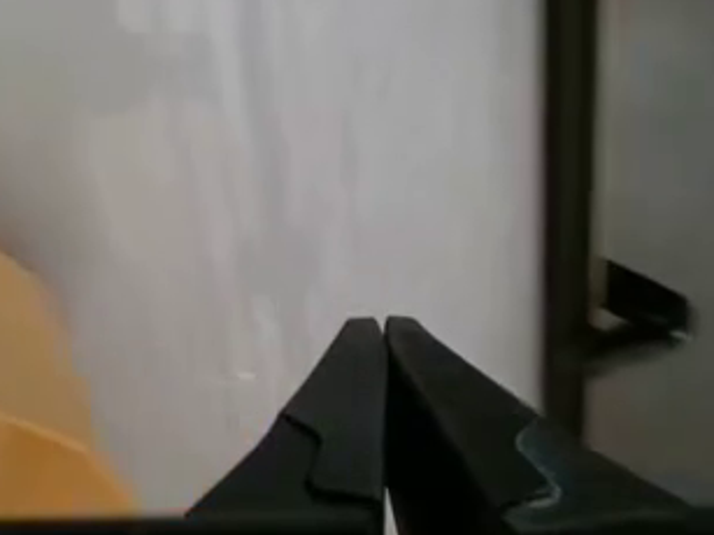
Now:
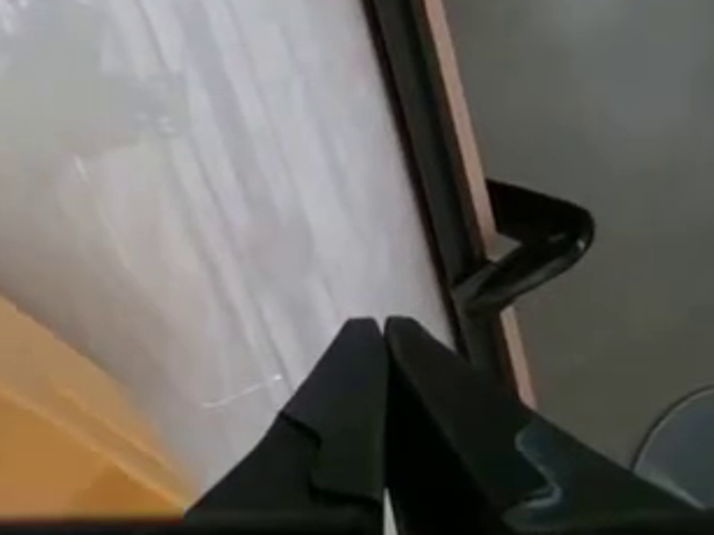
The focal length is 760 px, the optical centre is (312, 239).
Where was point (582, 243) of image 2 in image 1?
[680, 333]
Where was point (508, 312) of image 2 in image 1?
[600, 378]
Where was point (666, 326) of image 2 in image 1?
[640, 403]
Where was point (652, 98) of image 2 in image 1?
[674, 185]
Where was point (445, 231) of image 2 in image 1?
[564, 294]
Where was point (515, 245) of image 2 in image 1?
[619, 321]
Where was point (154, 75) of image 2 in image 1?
[354, 102]
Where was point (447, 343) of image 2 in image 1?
[535, 394]
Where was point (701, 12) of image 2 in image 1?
out of view
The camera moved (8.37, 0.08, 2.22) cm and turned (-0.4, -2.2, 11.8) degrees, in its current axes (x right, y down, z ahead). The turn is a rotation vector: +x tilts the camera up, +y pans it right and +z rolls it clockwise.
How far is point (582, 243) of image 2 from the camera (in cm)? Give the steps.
Same point in image 1: (680, 333)
Lens distortion: small
Corrected for the turn = (680, 333) rotated by (0.4, 2.2, -11.8) degrees = (728, 248)
Disparity in x = 728 - 582 = 146 px
Pixels from centre = 728 - 312 = 416 px
Depth = (focal length * move right - pixels from centre * move ahead) / disparity = (760 * 8.37 - 416 * 2.22) / 146 = (6361.2 - 923.52) / 146 = 5437.68 / 146 = 37.2 cm
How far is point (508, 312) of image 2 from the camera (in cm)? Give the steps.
Same point in image 1: (600, 378)
Lens distortion: small
Corrected for the turn = (600, 378) rotated by (0.4, 2.2, -11.8) degrees = (656, 309)
Disparity in x = 656 - 508 = 148 px
Pixels from centre = 656 - 312 = 344 px
Depth = (focal length * move right - pixels from centre * move ahead) / disparity = (760 * 8.37 - 344 * 2.22) / 148 = (6361.2 - 763.68) / 148 = 5597.52 / 148 = 37.8 cm
